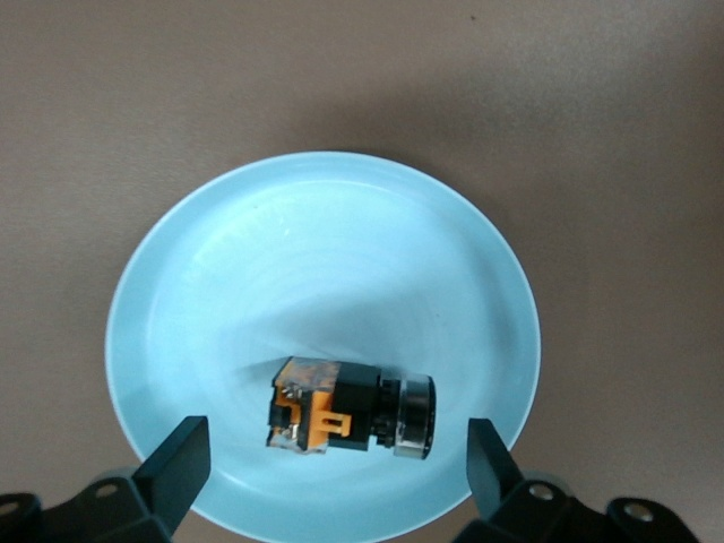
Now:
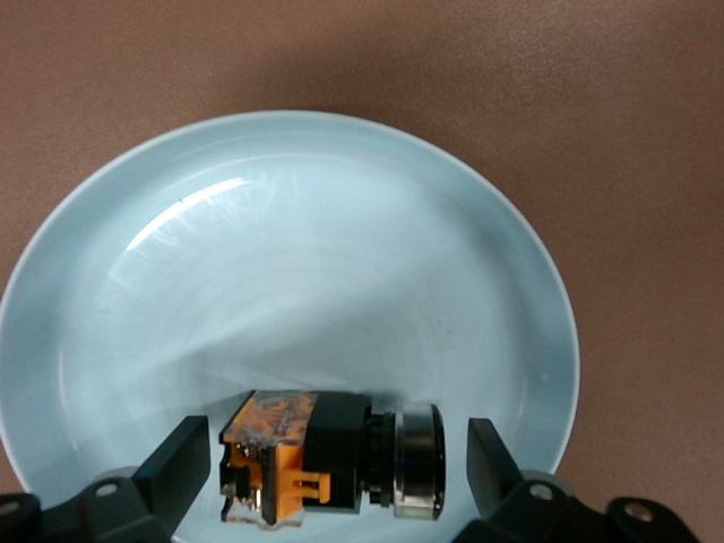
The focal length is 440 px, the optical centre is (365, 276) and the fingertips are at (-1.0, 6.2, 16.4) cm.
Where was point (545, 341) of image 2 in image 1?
[517, 338]
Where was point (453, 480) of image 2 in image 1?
[442, 436]
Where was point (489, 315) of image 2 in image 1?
[476, 313]
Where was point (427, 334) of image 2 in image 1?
[427, 323]
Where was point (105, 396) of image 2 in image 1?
[178, 349]
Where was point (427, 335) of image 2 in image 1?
[427, 324]
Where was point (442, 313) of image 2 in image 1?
[440, 309]
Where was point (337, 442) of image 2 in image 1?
[357, 394]
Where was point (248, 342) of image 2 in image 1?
[291, 317]
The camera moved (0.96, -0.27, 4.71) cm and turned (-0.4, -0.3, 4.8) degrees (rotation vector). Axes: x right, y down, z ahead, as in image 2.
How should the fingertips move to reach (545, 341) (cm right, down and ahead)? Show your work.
Match in image 1: (517, 338)
Lens distortion: small
Corrected for the turn = (517, 338) rotated by (0.4, 0.3, -4.8) degrees = (524, 322)
Shift in x = 524 - 545 = -21 px
Pixels from centre = 524 - 365 = 159 px
Depth = (focal length * move right - pixels from centre * move ahead) / shift = (440 * 0.96 - 159 * 4.71) / (-21) = (422.4 - 748.89) / (-21) = -326.49 / (-21) = 15.5 cm
Right of the camera = (x - centre x) * depth / focal length = (545 - 365) * 15.5 / 440 = 6.3 cm
Down from the camera = (y - centre y) * depth / focal length = (341 - 276) * 15.5 / 440 = 2.3 cm
Offset = (right, down, depth) - fingertips = (6.3, 2.3, 15.5) - (-1.0, 6.2, 16.4) = (7.3, -3.9, -0.9) cm
Would closing now pinch that exact spot? no
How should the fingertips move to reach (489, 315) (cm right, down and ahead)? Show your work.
Match in image 1: (476, 313)
Lens distortion: small
Corrected for the turn = (476, 313) rotated by (0.4, 0.3, -4.8) degrees = (481, 300)
Shift in y = 300 - 315 = -15 px
Pixels from centre = 300 - 276 = 24 px
Depth = (focal length * move down - pixels from centre * move ahead) / shift = (440 * (-0.27) - 24 * 4.71) / (-15) = (-118.8 - 113.04) / (-15) = -231.84 / (-15) = 15.5 cm
Right of the camera = (x - centre x) * depth / focal length = (489 - 365) * 15.5 / 440 = 4.4 cm
Down from the camera = (y - centre y) * depth / focal length = (315 - 276) * 15.5 / 440 = 1.4 cm
Offset = (right, down, depth) - fingertips = (4.4, 1.4, 15.5) - (-1.0, 6.2, 16.4) = (5.4, -4.8, -0.9) cm
Would closing now pinch that exact spot? no
